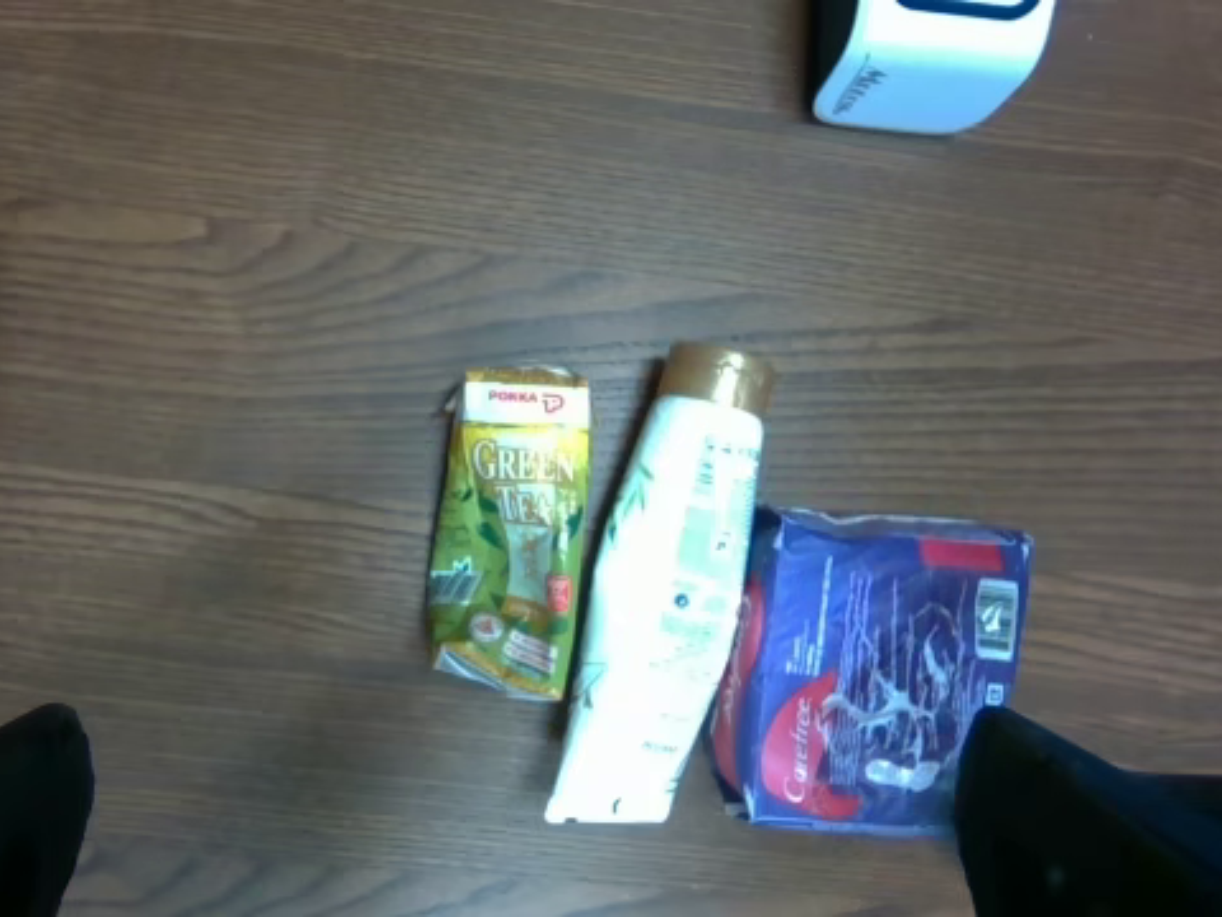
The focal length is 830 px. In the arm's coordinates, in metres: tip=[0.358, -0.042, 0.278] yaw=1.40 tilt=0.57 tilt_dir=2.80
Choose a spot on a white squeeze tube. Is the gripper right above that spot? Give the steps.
White squeeze tube: at (668, 576)
Going straight down, the gripper lands at: (440, 604)
Error right in the picture: about 0.095 m
Error up in the picture: about 0.012 m
Picture right, in the arm's axes = (cos(yaw), sin(yaw)) = (cos(1.40), sin(1.40)) = (0.170, 0.985)
Picture up, in the arm's axes = (-sin(yaw), cos(yaw)) = (-0.985, 0.170)
Move = error right * picture right + error up * picture up = 0.095 * (0.170, 0.985) + 0.012 * (-0.985, 0.170) = (0.004, 0.096) m
Goal = tip + move = (0.358, -0.042) + (0.004, 0.096) = (0.362, 0.054) m
Distance to move = sqrt(0.004^2 + 0.096^2) = 0.096 m
Lined up (within 0.02 m)? 0.096 >= 0.02, so no
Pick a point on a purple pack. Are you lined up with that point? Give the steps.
Purple pack: at (882, 615)
Going straight down, the gripper lands at: (440, 604)
Error right in the picture: about 0.178 m
Error up in the picture: about -0.002 m
Picture right, in the arm's axes = (cos(yaw), sin(yaw)) = (cos(1.40), sin(1.40)) = (0.170, 0.985)
Picture up, in the arm's axes = (-sin(yaw), cos(yaw)) = (-0.985, 0.170)
Move = error right * picture right + error up * picture up = 0.178 * (0.170, 0.985) + (-0.002) * (-0.985, 0.170) = (0.032, 0.175) m
Goal = tip + move = (0.358, -0.042) + (0.032, 0.175) = (0.390, 0.133) m
Distance to move = sqrt(0.032^2 + 0.175^2) = 0.178 m
Lined up (within 0.02 m)? 0.178 >= 0.02, so no
